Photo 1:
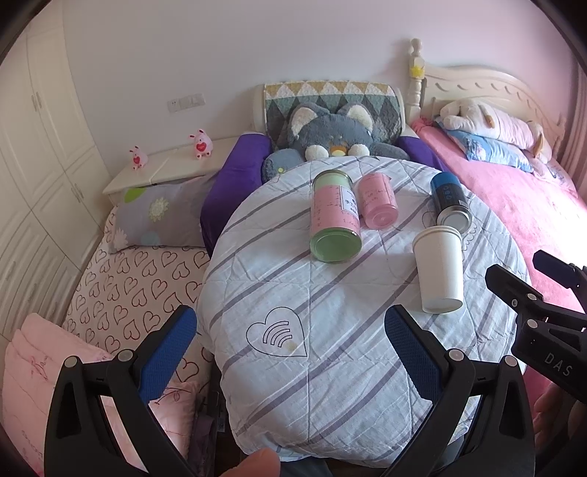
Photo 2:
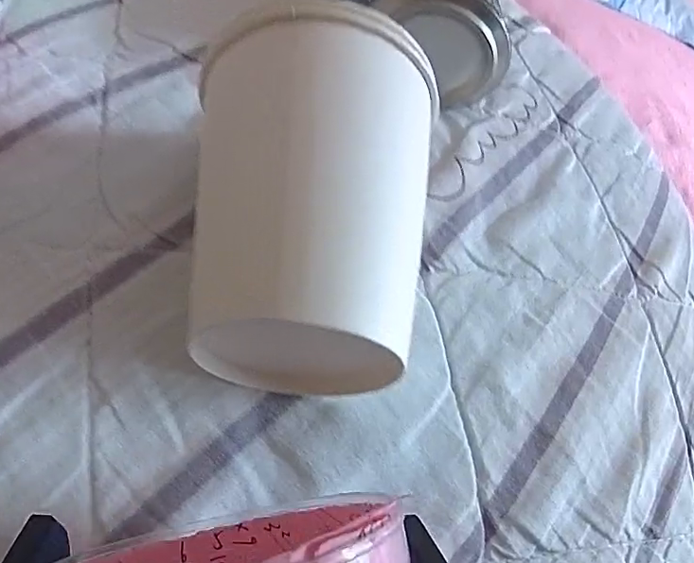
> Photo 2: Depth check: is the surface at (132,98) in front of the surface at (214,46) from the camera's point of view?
No.
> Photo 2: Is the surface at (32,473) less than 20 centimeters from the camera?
Yes.
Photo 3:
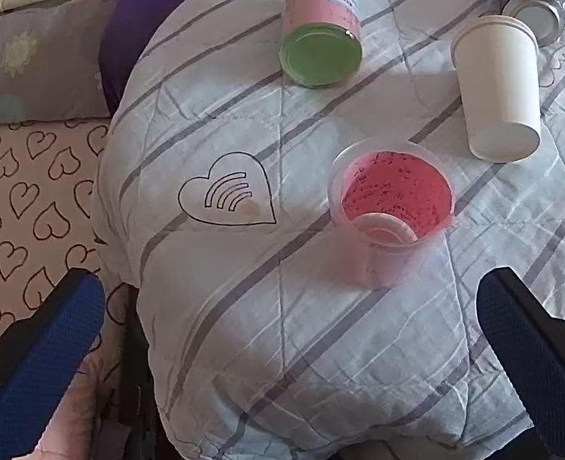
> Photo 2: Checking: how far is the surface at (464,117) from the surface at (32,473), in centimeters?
22.5
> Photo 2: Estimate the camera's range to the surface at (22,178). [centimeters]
16.7
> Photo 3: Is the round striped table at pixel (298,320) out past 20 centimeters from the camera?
Yes.
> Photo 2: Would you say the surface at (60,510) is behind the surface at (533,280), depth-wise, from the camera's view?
No.
